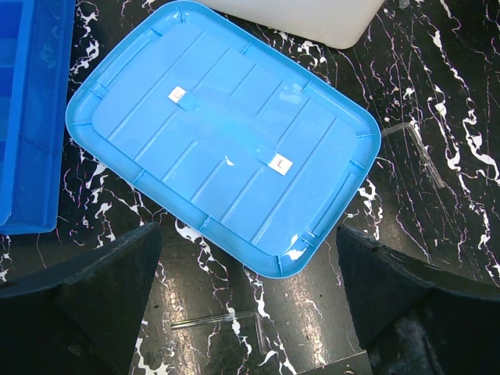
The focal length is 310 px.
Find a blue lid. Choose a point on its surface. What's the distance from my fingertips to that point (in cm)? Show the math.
Where the fingertips would meet: at (247, 230), depth ≈ 14.9 cm
Blue lid: at (227, 149), depth ≈ 36.4 cm
Forward = object depth - fingertip depth = 36.4 - 14.9 = 21.5 cm
Right of the fingertips ≈ -2.6 cm
Down from the fingertips ≈ -6.8 cm
Distance = √(forward² + right² + down²) = √(21.5² + (-2.6)² + (-6.8)²) = 22.7 cm
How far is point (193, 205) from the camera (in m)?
0.35
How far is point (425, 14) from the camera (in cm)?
44.0
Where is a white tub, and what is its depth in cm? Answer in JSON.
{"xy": [305, 16], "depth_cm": 37.2}
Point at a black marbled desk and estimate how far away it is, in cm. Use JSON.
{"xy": [437, 70], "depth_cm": 41.9}
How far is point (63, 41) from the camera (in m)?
0.37
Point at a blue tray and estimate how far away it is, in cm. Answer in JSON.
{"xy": [31, 117], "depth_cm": 30.9}
